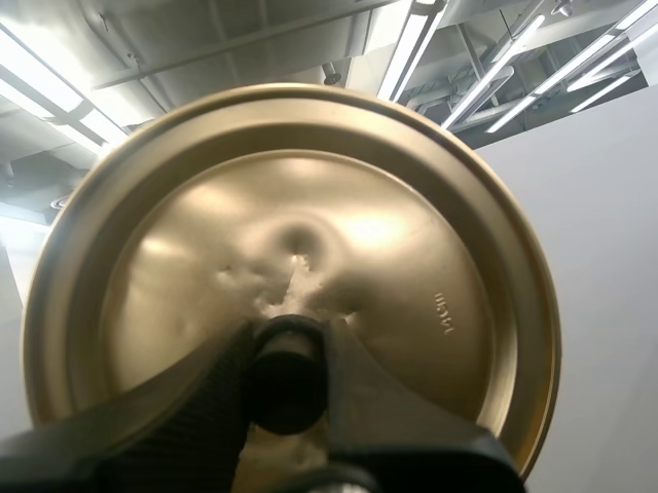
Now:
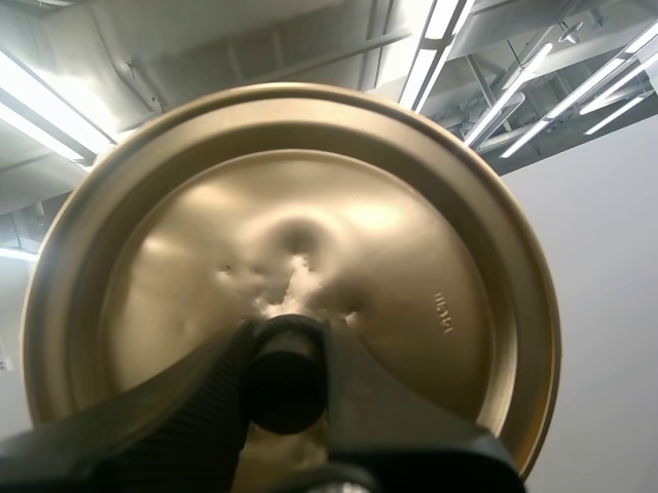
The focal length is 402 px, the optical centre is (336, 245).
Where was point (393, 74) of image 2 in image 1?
[382, 40]
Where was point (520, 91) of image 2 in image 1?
[510, 65]
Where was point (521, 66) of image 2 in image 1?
[512, 38]
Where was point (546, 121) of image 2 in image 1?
[533, 97]
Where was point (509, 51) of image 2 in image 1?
[501, 22]
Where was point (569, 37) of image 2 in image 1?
[561, 9]
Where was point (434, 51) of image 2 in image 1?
[425, 17]
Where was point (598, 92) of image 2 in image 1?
[586, 70]
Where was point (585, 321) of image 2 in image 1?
[559, 296]
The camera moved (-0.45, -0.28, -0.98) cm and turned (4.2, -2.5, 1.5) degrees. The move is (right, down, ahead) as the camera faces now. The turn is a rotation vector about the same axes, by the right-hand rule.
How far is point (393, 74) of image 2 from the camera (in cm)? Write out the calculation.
Same point in image 1: (382, 40)
Lens distortion: small
With the camera's turn undone = (382, 40) rotated by (-4.2, 2.5, -1.5) degrees = (393, 74)
Shift in x = 393 - 393 = 0 px, too small to triangulate
Depth by eye ≈ 263.3 cm
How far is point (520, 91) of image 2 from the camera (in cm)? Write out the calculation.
Same point in image 1: (510, 65)
Lens distortion: small
With the camera's turn undone = (510, 65) rotated by (-4.2, 2.5, -1.5) degrees = (521, 92)
Shift in x = 521 - 520 = 1 px, too small to triangulate
Depth by eye ≈ 447.8 cm
